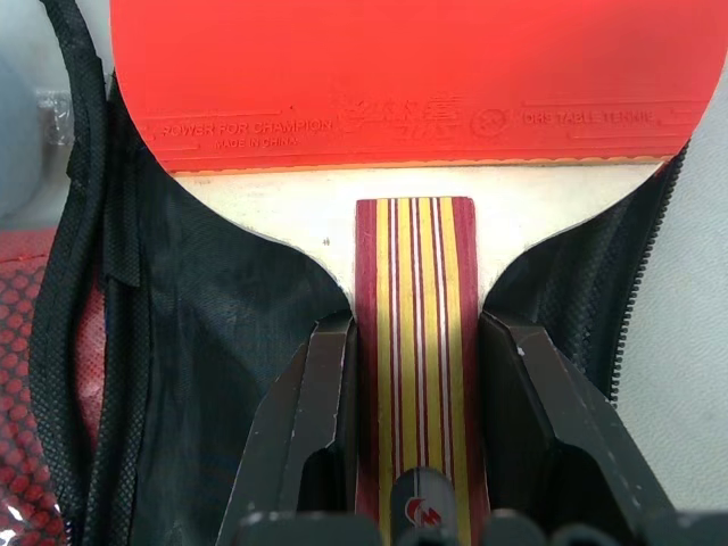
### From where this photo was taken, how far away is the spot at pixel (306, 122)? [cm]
10.3 cm

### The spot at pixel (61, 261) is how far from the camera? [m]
0.135 m

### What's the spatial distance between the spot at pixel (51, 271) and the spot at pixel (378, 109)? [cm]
11.0 cm

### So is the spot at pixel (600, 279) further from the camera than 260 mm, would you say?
no

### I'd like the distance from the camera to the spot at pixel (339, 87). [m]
0.101 m

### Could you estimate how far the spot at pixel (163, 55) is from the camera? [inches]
3.9 in

